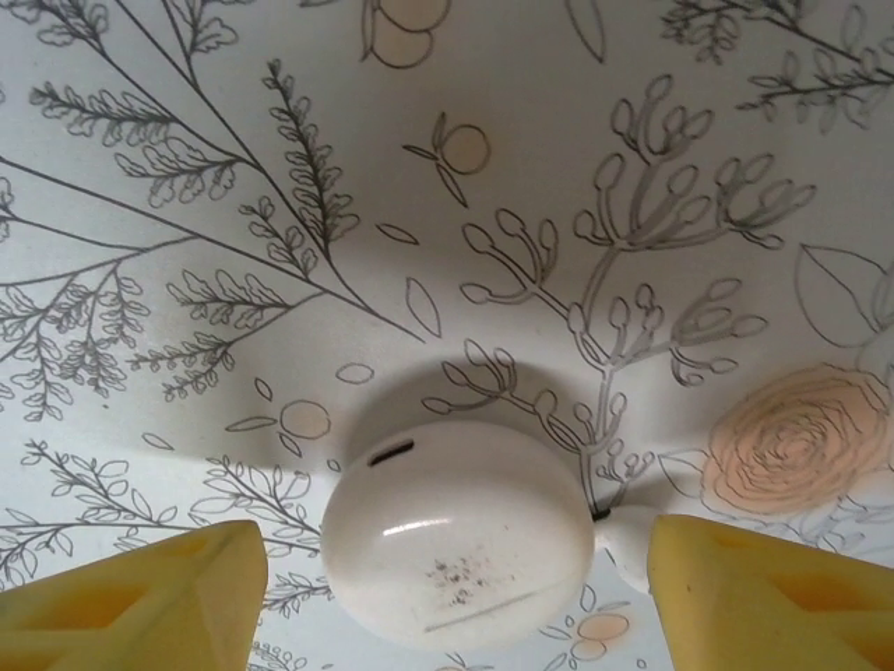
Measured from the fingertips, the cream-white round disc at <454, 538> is 6 millimeters away.
